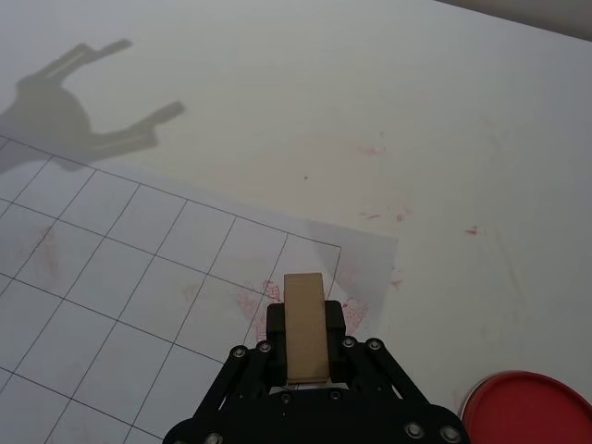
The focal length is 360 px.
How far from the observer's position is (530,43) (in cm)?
27.4

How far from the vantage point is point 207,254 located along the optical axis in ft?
0.643

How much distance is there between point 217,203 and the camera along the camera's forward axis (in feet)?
0.687

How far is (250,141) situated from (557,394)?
0.687ft

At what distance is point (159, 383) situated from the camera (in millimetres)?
171

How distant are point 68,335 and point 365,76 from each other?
241mm

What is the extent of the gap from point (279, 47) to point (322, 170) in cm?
10.6

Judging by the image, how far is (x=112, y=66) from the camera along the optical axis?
257 mm

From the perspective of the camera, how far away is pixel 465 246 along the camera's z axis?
20.5 centimetres

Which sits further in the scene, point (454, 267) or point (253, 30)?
point (253, 30)

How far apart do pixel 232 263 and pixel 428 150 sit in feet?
0.471

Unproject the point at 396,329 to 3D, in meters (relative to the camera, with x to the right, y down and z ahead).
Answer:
(0.050, 0.054, 0.182)

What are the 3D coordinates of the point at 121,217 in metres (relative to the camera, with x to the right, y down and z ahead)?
(-0.101, -0.002, 0.207)

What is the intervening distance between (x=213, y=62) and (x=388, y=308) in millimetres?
203

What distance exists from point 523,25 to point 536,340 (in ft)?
0.793

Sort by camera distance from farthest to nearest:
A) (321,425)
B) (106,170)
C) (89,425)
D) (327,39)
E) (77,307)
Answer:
(327,39)
(106,170)
(77,307)
(89,425)
(321,425)

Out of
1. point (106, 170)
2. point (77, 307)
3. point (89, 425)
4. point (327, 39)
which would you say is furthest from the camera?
point (327, 39)

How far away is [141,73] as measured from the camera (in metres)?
0.254

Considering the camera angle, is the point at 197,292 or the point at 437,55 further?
the point at 437,55

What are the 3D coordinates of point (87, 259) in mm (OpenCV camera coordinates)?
(-115, 21, 198)

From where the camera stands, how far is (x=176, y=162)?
8.79 inches

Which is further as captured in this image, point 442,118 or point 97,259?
point 442,118

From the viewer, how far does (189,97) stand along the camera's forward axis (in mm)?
245
